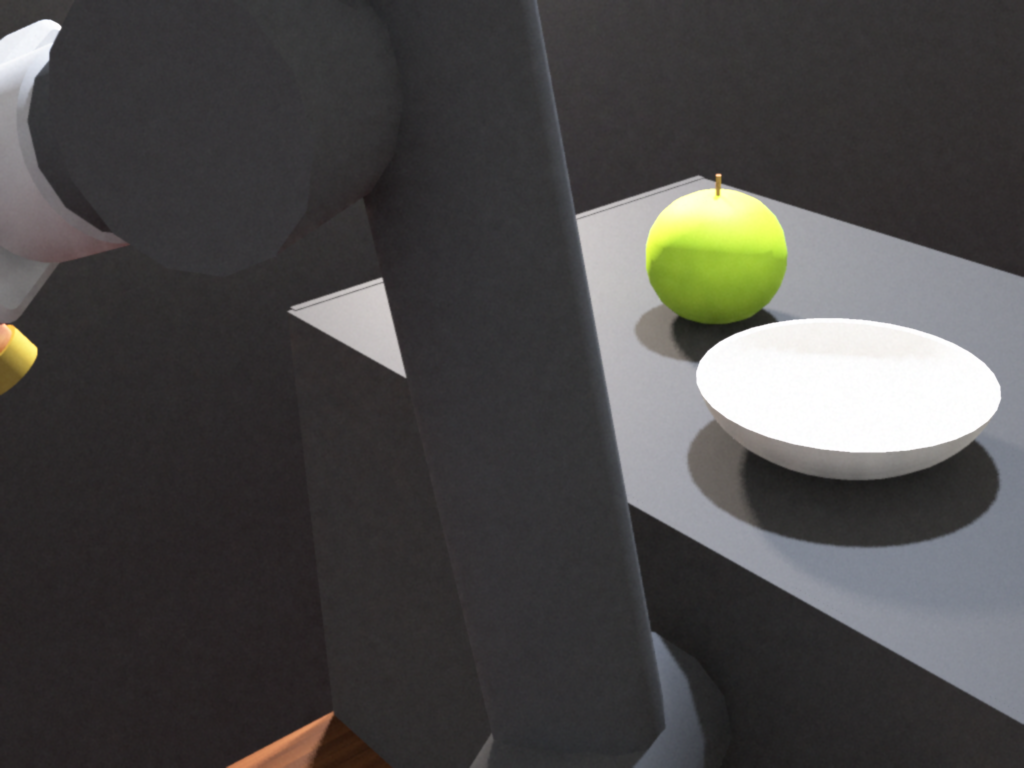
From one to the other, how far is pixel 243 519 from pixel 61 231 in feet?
1.968

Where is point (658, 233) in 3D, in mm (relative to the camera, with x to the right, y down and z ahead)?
(71, -73, 684)

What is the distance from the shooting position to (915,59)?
1.360m

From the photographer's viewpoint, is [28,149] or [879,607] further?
[879,607]

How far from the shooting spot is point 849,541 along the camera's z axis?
20.67 inches

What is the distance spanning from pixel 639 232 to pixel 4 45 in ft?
1.375

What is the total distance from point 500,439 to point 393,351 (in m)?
0.264

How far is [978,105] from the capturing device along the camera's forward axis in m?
1.458

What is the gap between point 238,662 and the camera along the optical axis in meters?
1.058

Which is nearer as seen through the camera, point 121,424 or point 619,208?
point 619,208

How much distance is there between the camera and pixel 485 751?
0.503m

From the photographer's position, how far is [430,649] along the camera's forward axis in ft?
2.389

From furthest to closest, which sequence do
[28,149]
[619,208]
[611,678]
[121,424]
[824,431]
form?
[121,424]
[619,208]
[824,431]
[611,678]
[28,149]

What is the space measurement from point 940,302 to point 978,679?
30.7cm

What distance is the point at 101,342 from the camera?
0.897 m

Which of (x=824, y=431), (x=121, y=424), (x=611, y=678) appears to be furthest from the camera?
(x=121, y=424)

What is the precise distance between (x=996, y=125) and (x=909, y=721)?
1.157 meters

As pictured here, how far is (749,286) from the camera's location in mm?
670

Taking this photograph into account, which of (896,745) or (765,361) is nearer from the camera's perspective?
(896,745)

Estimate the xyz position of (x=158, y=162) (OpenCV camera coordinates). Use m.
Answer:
(-0.094, -0.059, 0.373)

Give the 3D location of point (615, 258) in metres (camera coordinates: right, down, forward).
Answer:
(0.058, -0.070, 0.787)

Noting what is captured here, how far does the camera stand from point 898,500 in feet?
1.803

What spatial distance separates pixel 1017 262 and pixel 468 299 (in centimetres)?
134.6
